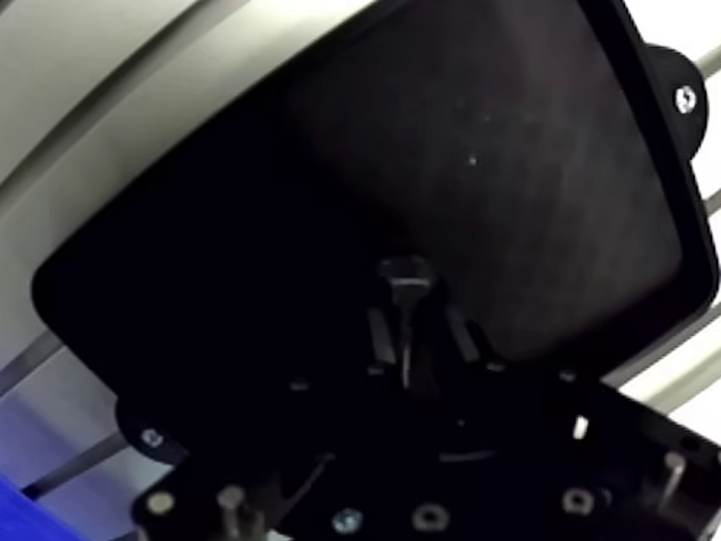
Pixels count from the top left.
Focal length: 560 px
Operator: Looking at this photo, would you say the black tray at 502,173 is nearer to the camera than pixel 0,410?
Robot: Yes
